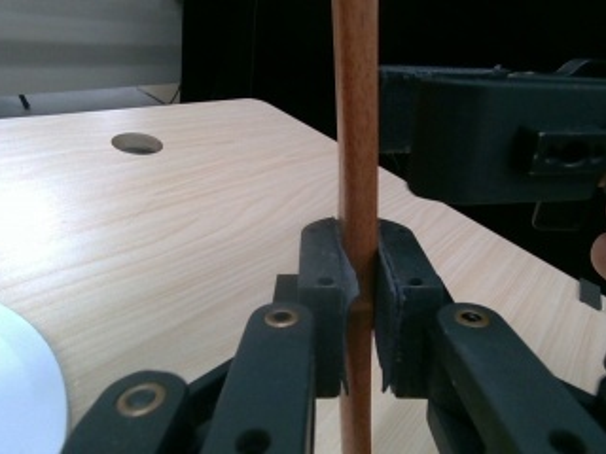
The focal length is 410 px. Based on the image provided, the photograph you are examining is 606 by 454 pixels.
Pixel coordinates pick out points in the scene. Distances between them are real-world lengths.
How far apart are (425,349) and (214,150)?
41.6 centimetres

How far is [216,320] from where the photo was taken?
0.871 ft

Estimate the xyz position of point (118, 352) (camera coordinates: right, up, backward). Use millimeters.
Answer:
(-102, -70, -230)

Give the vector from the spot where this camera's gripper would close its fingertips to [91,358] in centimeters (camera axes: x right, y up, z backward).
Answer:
(-12.7, -6.3, -11.0)

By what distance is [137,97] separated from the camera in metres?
1.982

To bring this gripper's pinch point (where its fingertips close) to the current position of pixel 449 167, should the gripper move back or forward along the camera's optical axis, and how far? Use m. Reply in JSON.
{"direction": "back", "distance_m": 0.036}

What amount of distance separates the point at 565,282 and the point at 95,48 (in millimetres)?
1558

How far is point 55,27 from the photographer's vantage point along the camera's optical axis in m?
1.294

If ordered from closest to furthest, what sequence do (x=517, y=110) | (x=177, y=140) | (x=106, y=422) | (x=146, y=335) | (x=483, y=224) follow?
(x=106, y=422), (x=517, y=110), (x=146, y=335), (x=177, y=140), (x=483, y=224)

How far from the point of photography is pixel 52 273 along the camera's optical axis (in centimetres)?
26.4

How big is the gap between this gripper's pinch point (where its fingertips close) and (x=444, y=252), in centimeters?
31.6

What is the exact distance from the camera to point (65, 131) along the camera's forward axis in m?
0.413

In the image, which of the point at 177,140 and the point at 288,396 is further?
the point at 177,140

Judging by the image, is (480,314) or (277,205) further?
(277,205)

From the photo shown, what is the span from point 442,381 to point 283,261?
0.263 m

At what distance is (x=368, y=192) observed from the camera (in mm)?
83

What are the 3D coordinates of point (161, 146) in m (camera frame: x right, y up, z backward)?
(-0.148, 0.085, -0.437)

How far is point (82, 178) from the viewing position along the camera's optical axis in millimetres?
354

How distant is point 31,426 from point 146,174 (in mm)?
247

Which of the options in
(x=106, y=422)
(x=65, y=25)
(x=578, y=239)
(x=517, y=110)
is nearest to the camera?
(x=106, y=422)

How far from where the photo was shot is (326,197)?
17.07 inches

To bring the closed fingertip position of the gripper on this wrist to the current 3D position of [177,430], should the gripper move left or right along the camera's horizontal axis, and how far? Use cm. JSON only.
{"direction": "left", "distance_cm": 2.9}

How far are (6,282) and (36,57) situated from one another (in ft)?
4.437

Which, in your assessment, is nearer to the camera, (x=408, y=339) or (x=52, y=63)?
(x=408, y=339)

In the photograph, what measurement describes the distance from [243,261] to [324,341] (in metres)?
0.245

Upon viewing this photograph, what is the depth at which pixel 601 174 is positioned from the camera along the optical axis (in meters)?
0.081

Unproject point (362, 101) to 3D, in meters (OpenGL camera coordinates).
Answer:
(0.011, 0.024, -0.078)
